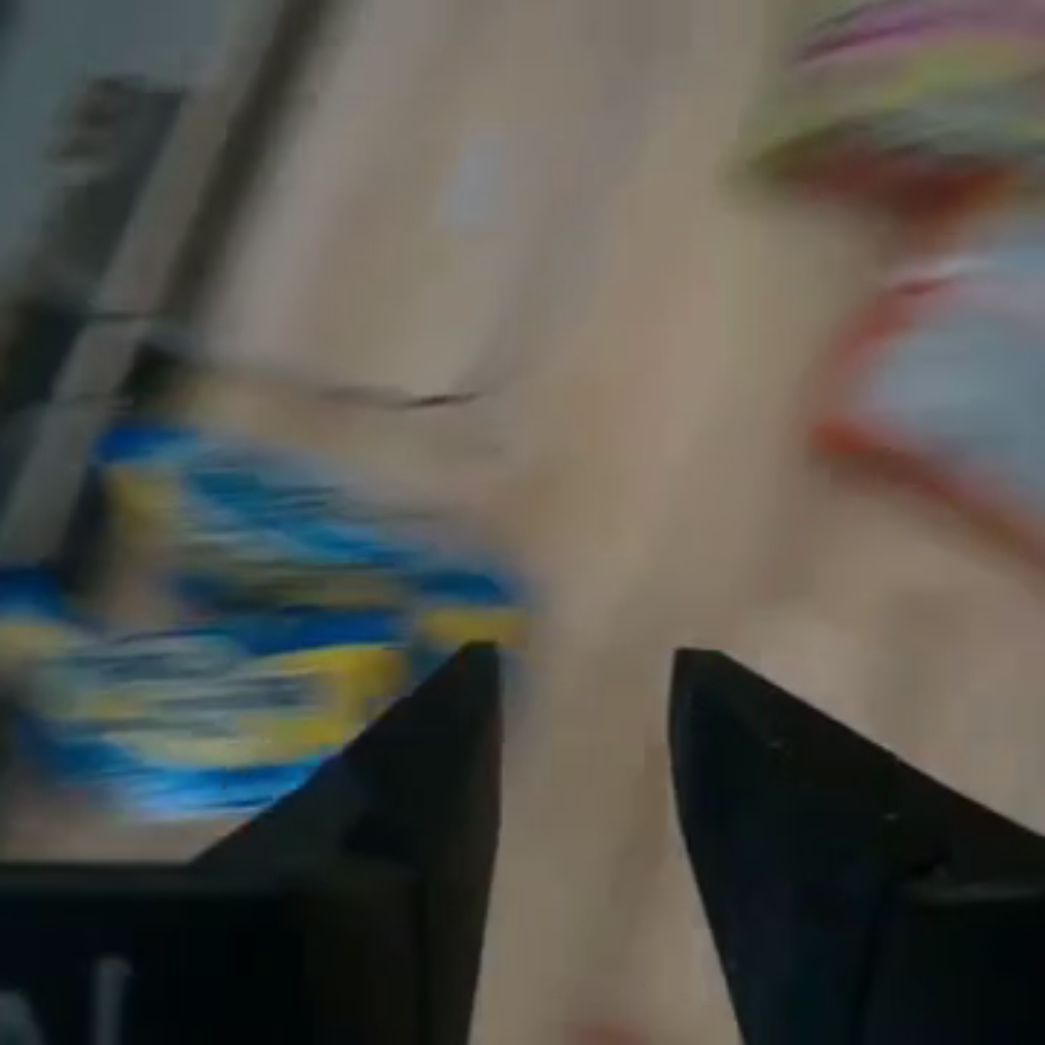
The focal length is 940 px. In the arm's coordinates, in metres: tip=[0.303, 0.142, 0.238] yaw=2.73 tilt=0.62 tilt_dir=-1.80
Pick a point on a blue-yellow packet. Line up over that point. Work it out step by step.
Blue-yellow packet: pixel (193, 715)
Spot straight below the gripper: (630, 756)
Error right in the picture ≈ -0.126 m
Error up in the picture ≈ 0.009 m
Picture right, in the arm's axes = (cos(yaw), sin(yaw)) = (cos(2.73), sin(2.73)) = (-0.916, 0.400)
Picture up, in the arm's axes = (-sin(yaw), cos(yaw)) = (-0.400, -0.916)
Move = error right * picture right + error up * picture up = -0.126 * (-0.916, 0.400) + 0.009 * (-0.400, -0.916) = (0.112, -0.059) m
Goal = tip + move = (0.303, 0.142) + (0.112, -0.059) = (0.415, 0.083) m
Distance to move = sqrt(0.112^2 + (-0.059)^2) = 0.127 m
Lined up before moving (within 0.02 m)? 0.127 >= 0.02, so no
